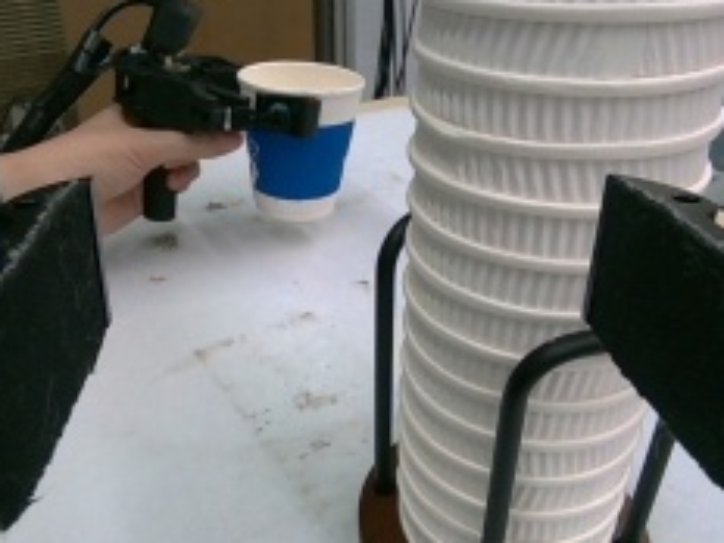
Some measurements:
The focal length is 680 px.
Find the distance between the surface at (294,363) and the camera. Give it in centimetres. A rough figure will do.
37 cm, roughly.
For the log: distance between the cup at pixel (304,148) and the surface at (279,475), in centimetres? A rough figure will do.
22 cm
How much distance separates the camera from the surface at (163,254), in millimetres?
Somewhere near 476 mm.
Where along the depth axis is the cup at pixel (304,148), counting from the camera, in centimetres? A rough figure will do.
Its depth is about 44 cm.
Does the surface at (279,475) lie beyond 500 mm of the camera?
No
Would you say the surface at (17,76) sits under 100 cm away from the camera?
No
